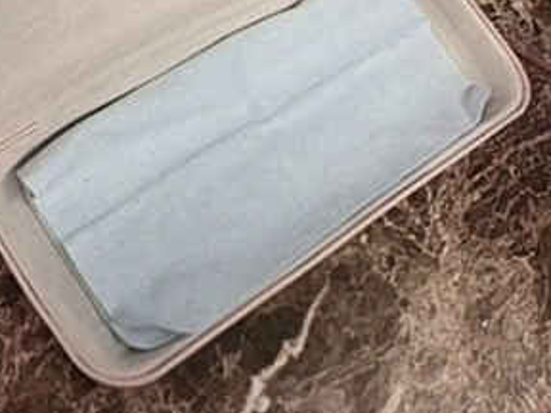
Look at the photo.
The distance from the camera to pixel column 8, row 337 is 15 cm.
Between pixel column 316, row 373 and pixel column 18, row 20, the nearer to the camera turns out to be pixel column 18, row 20.
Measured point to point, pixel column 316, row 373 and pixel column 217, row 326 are 4 cm apart.
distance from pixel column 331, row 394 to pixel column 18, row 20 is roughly 12 cm
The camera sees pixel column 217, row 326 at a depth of 15 cm.
